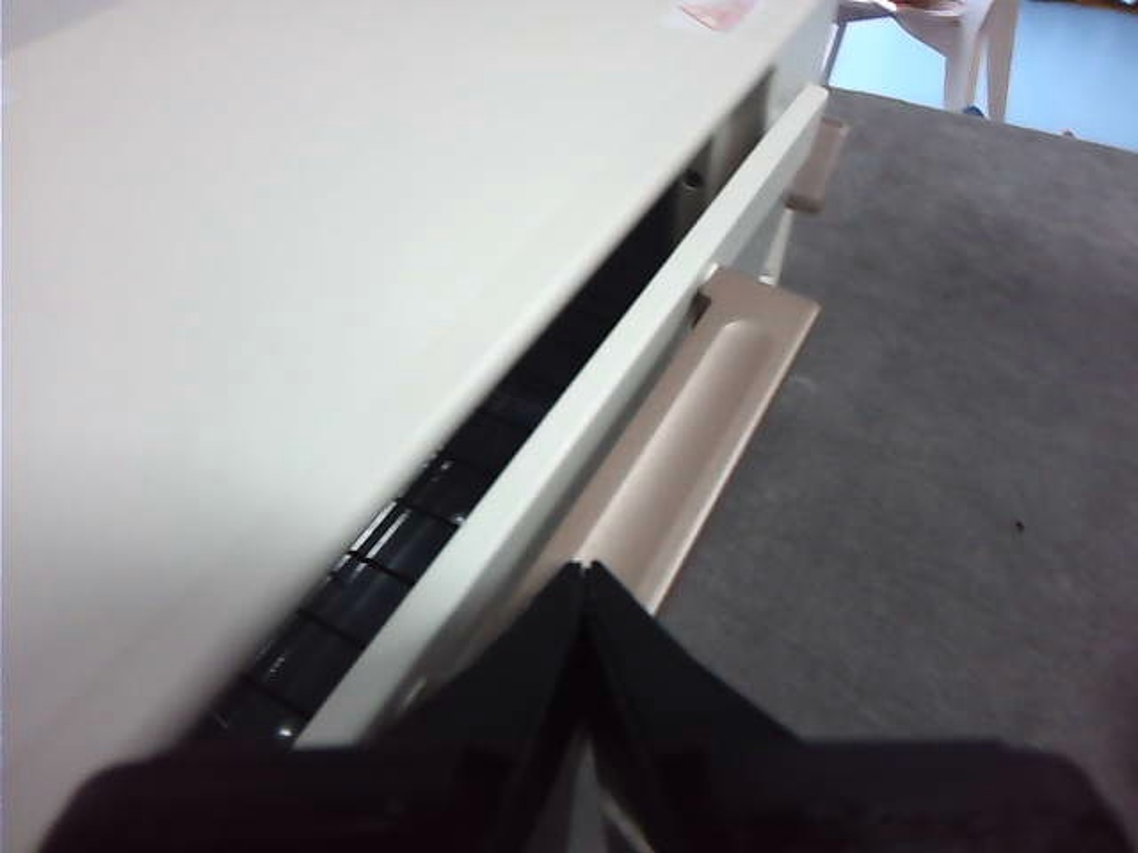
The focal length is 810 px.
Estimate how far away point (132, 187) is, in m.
0.188
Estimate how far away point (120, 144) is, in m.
0.201
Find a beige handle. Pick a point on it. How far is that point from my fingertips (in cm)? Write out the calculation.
Where the fingertips would meet: pixel (589, 621), depth ≈ 12.3 cm
Beige handle: pixel (637, 516), depth ≈ 14.4 cm
Forward = object depth - fingertip depth = 14.4 - 12.3 = 2.1 cm
Right of the fingertips ≈ 0.9 cm
Down from the fingertips ≈ -1.4 cm
Distance = √(forward² + right² + down²) = √(2.1² + 0.9² + (-1.4)²) = 2.7 cm
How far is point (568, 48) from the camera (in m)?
0.232
